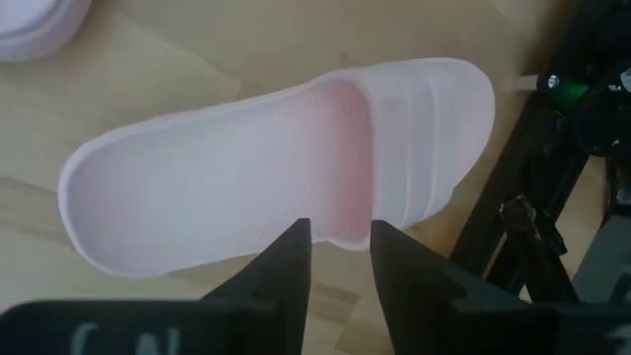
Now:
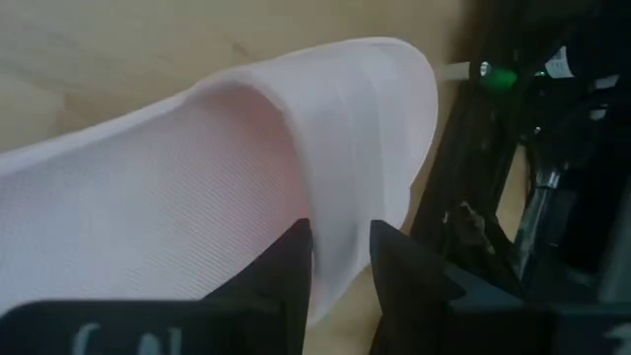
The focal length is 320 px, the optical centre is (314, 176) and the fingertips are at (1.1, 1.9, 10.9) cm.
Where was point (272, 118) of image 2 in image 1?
[362, 108]
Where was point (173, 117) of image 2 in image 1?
[299, 99]
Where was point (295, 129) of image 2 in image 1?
[374, 120]
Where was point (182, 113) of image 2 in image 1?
[306, 97]
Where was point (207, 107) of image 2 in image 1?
[321, 94]
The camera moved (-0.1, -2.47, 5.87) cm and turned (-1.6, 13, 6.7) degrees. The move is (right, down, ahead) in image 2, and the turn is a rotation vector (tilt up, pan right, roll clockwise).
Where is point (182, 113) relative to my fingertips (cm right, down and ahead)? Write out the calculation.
In image 1: (306, 97)
Lens distortion: small
With the camera's turn undone = (306, 97) rotated by (1.6, -13, -6.7) degrees = (221, 90)
Disparity in x = 221 - 182 = 39 px
Pixels from centre = 221 - 314 = -93 px
Depth = (focal length · move right - pixels from centre · move ahead) / disparity = (320 · (-0.1) - (-93) · 5.87) / 39 = (-32 - (-545.91)) / 39 = 513.91 / 39 = 13.2 cm
Right of the camera = (x - centre x) · depth / focal length = (182 - 314) · 13.2 / 320 = -5.4 cm
Down from the camera = (y - centre y) · depth / focal length = (113 - 176) · 13.2 / 320 = -2.6 cm
From the fingertips = (right, down, depth) - fingertips = (-5.4, -2.6, 13.2) - (1.1, 1.9, 10.9) = (-6.5, -4.5, 2.3) cm
Between the fingers? no
